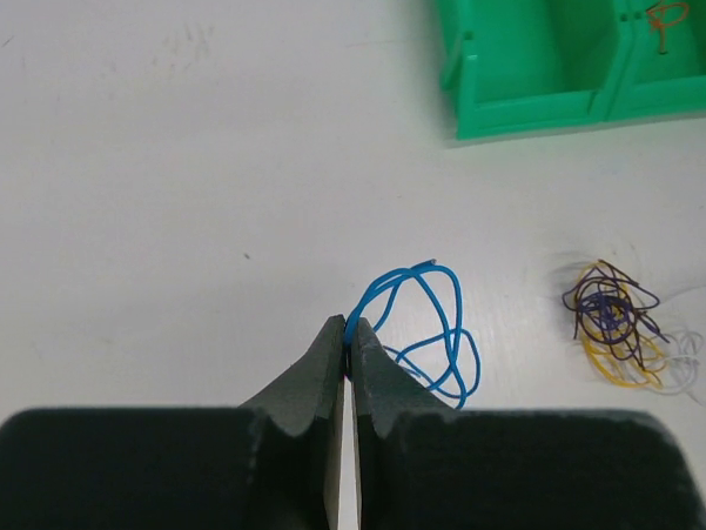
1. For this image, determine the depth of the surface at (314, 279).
376 millimetres
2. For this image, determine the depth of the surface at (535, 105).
353 millimetres
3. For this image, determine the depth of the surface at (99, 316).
370 millimetres
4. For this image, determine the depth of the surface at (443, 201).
386 millimetres
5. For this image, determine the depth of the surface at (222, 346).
368 millimetres
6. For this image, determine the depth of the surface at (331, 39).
406 millimetres
